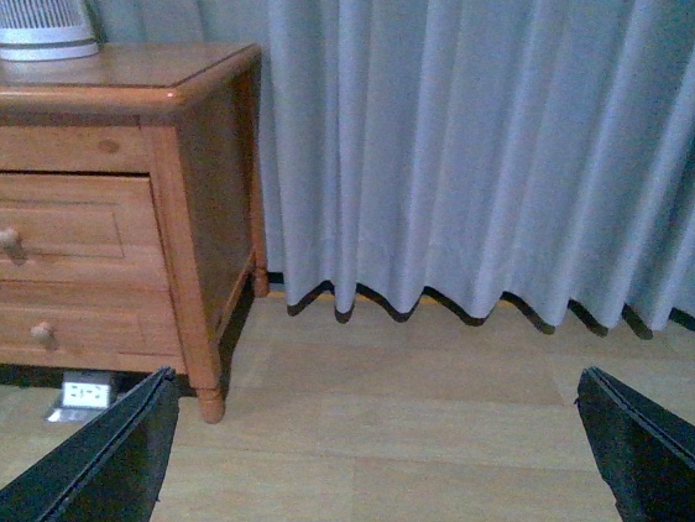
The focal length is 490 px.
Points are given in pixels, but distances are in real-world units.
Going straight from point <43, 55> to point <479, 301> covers 79.5 centimetres.
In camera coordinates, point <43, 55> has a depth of 66.0 centimetres.
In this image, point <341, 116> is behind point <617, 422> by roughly 70.3 centimetres.
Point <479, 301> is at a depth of 92.9 centimetres.
